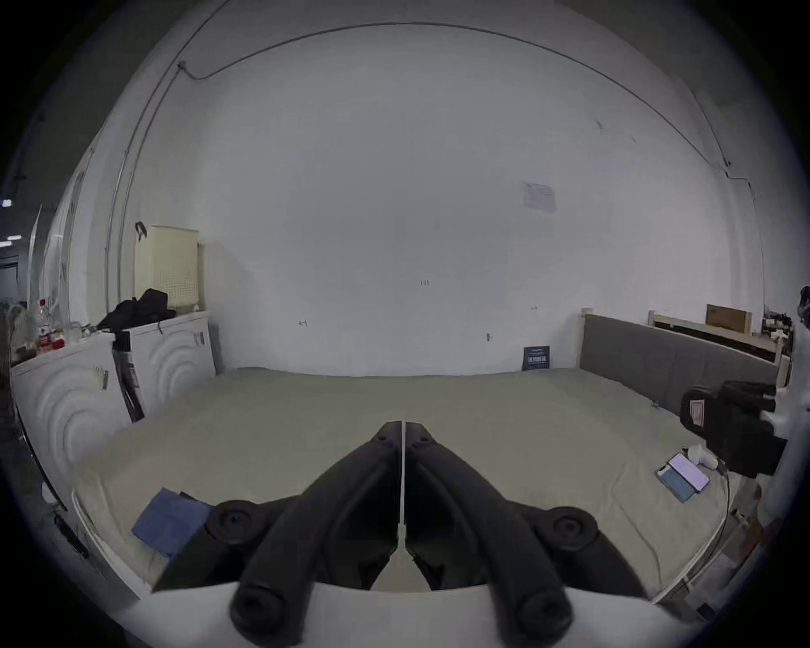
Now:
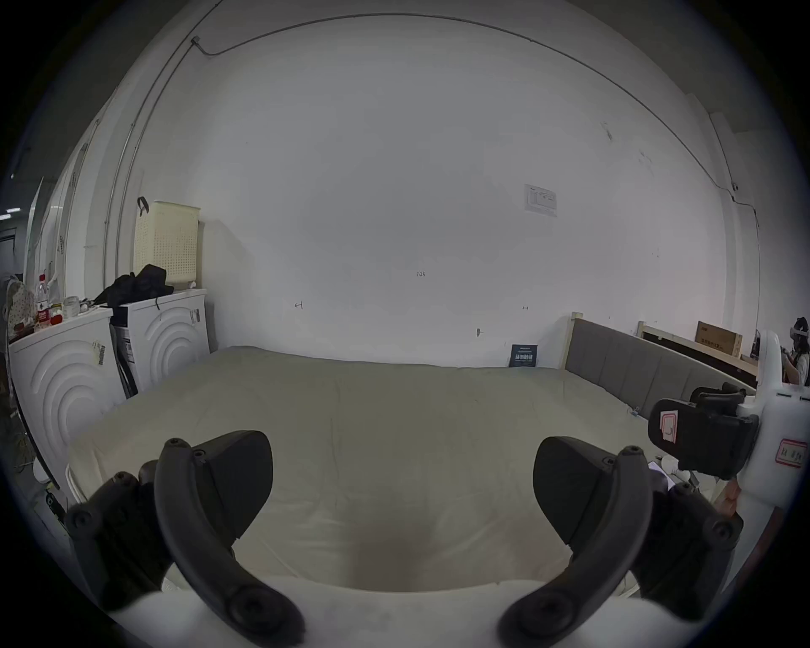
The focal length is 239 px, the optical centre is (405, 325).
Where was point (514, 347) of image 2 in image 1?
[526, 350]
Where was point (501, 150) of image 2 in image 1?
[495, 151]
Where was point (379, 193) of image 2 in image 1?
[376, 204]
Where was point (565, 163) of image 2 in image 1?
[559, 157]
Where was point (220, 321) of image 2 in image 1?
[225, 343]
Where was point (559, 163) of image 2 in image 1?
[553, 159]
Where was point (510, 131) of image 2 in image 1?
[501, 130]
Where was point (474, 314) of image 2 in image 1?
[483, 320]
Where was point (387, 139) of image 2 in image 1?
[380, 149]
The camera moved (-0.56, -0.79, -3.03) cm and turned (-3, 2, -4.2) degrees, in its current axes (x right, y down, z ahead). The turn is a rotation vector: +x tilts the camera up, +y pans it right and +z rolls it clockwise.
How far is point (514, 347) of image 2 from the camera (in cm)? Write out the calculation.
In image 1: (526, 350)
Lens distortion: too large to triangulate
Estimated depth ≈ 127.5 cm
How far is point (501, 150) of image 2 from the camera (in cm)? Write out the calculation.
In image 1: (495, 151)
Lens distortion: too large to triangulate
Estimated depth ≈ 104.1 cm
